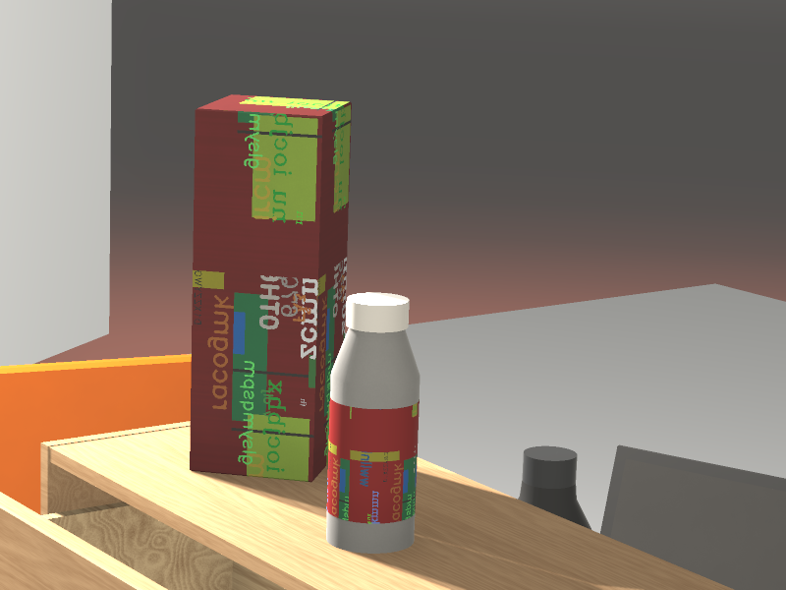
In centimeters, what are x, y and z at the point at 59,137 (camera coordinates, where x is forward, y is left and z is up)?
(618.3, 91.2, 43.1)

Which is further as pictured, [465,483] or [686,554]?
[686,554]

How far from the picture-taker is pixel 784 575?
1576 millimetres

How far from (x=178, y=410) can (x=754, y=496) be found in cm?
125.8

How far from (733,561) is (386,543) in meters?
0.569

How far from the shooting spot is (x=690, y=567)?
161.3 cm

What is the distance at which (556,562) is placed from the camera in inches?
42.62

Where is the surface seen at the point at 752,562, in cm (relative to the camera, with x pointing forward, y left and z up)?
(158.9, -25.2, -18.8)

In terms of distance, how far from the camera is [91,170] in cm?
637.0

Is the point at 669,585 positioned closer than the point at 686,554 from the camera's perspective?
Yes

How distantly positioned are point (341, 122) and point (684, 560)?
21.82 inches

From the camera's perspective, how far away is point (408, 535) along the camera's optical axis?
3.595 feet

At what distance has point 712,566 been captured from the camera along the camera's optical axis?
5.264 ft

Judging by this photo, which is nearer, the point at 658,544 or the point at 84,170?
the point at 658,544

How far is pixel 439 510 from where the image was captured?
1158mm

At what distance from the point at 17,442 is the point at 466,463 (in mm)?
2780

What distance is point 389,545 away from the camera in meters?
1.088
